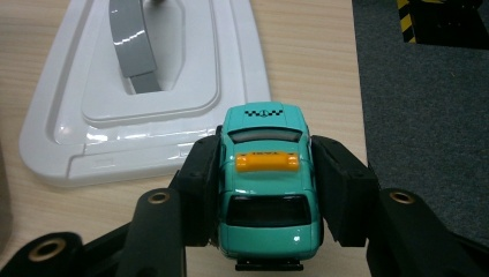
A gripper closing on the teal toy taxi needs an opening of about 3.3 cm.
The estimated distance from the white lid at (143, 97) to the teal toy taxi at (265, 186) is 12.9 cm.
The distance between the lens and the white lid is 17.6 cm.
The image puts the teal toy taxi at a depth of 8.2 cm.
